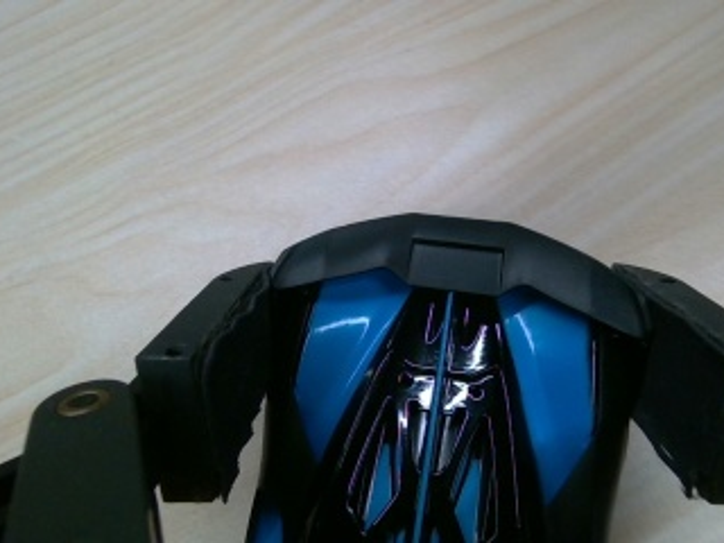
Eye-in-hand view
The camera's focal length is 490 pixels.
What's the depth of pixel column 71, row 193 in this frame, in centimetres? 15.1 cm.
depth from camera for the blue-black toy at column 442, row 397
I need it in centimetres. 7.5 cm.
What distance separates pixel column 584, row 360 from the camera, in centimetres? 7.4 cm.
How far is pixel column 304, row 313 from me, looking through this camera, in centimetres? 8.3 cm.
